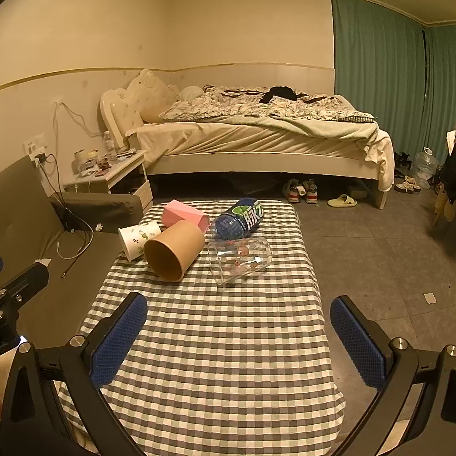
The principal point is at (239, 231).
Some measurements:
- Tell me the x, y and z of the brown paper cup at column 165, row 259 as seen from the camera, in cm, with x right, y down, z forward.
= (-13.5, 5.2, 38.5)
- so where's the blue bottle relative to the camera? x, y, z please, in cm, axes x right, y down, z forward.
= (-0.5, -1.7, 41.9)
